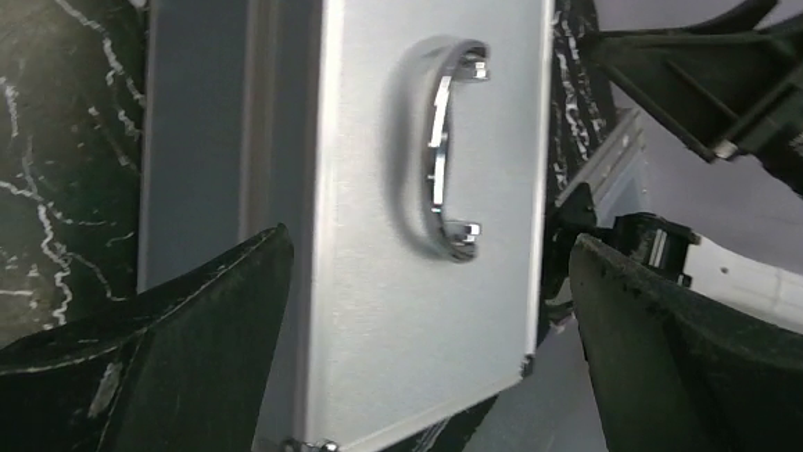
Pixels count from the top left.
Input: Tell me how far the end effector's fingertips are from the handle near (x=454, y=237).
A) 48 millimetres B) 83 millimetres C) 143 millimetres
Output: B)
